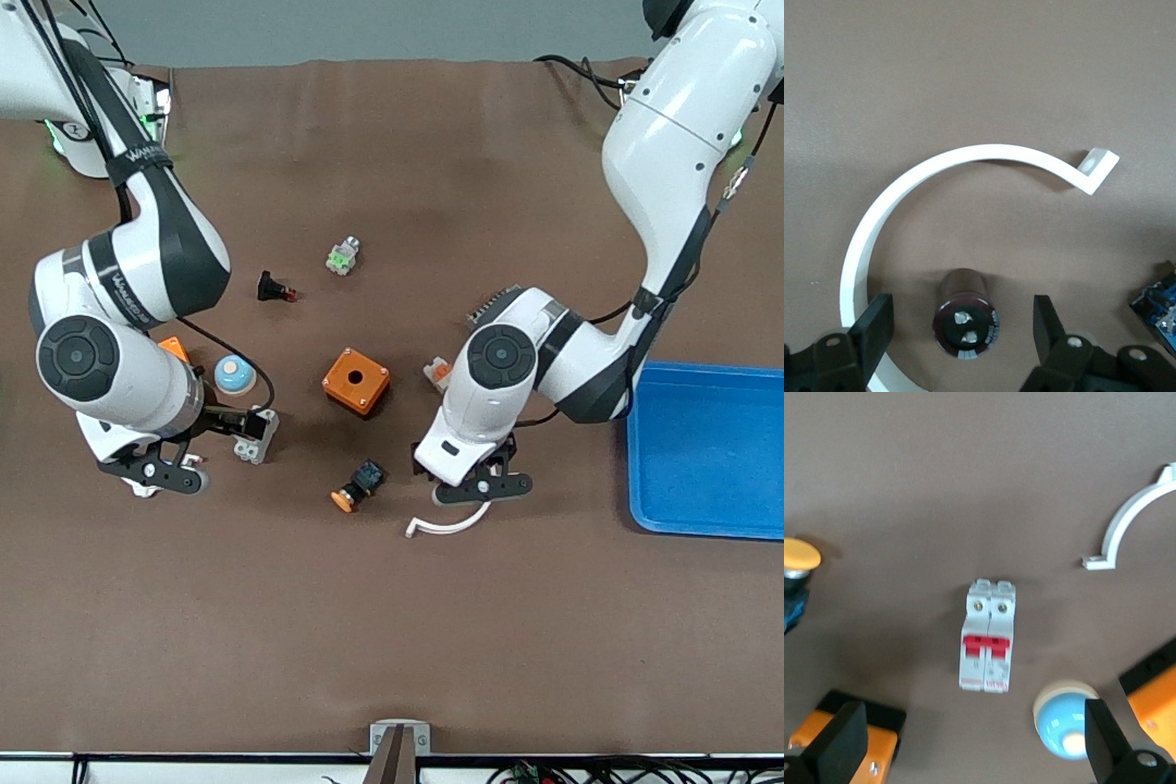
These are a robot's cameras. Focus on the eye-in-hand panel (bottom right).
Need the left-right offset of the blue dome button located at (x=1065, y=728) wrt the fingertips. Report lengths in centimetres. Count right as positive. 6.5
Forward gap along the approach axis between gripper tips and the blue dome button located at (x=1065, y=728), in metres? 0.128
